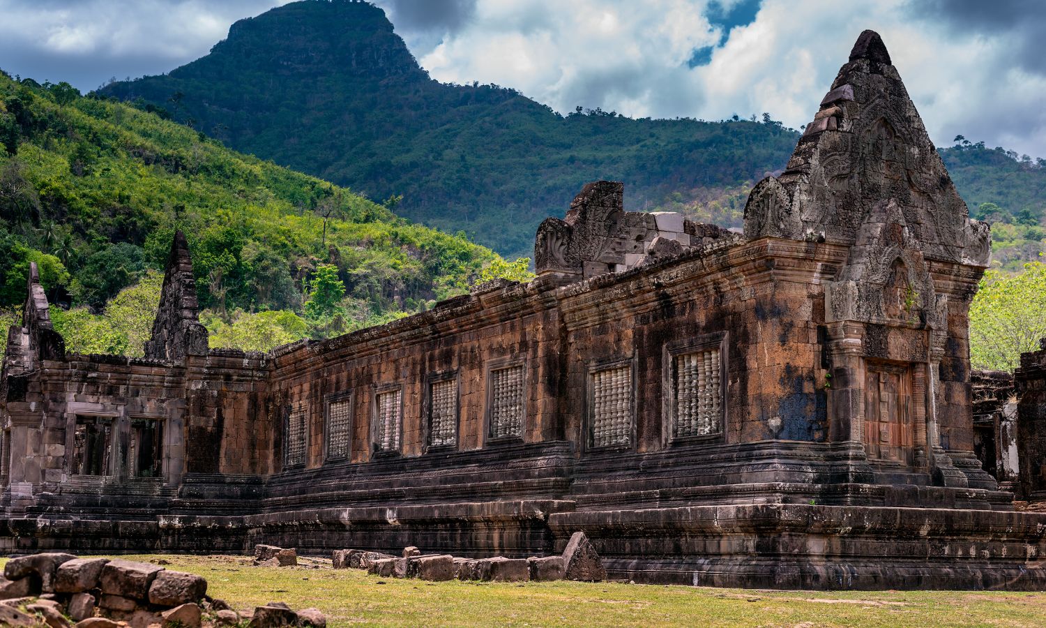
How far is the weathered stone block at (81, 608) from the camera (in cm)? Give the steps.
Endpoints: (81, 592), (81, 620)
True size ≈ 21.5 cm
Size in pixels = 620 − 592 = 28 px
Focal length ≈ 1350 px
Depth = focal length × true size ÷ size in pixels = 1350 × 21.5 ÷ 28 = 1036.6 cm
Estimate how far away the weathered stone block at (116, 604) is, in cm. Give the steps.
Endpoints: (98, 601), (138, 606)
True size ≈ 30.6 cm
Size in pixels = √((138 − 98)² + (606 − 601)²) = 40 px
Depth = focal length × true size ÷ size in pixels = 1350 × 30.6 ÷ 40 = 1032.8 cm
